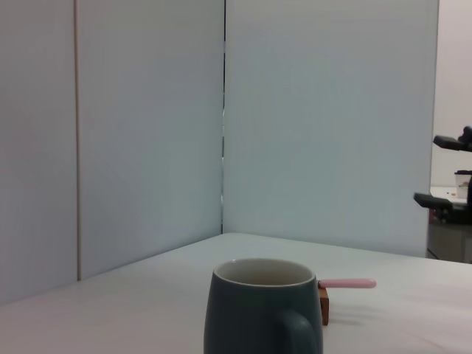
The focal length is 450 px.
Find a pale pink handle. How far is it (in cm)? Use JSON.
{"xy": [328, 283], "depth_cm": 50.4}
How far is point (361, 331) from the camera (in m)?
0.46
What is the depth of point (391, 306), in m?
0.53
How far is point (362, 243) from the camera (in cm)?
83.9
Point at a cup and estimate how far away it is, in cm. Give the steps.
Position in the image: (262, 309)
Endpoints: (207, 306), (319, 306)
Span in pixels = 319 - 207 = 112 px
True span ≈ 8.0 cm
Distance from the camera = focal length * true span / span in pixels = 450 * 8.0 / 112 = 32.1 cm
